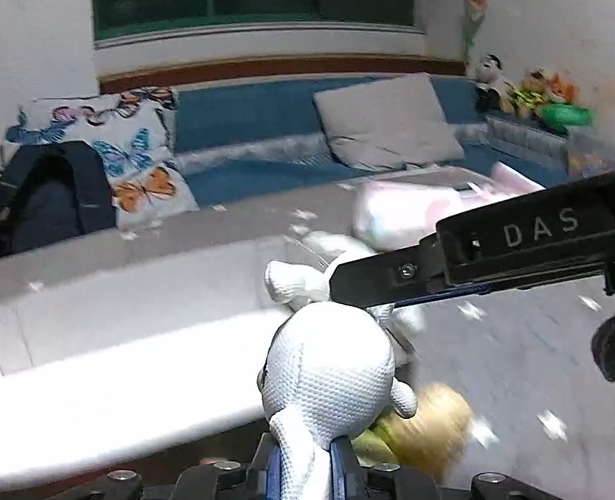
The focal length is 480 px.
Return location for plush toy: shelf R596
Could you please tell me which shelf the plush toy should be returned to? The plush toy should be returned to shelf R596.
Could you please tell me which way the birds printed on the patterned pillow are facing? They're butterflies, not birds.
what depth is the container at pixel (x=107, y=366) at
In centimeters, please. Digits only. 35.2
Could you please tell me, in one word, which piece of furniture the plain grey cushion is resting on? Sofa
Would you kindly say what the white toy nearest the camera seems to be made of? Textured knitted fabric
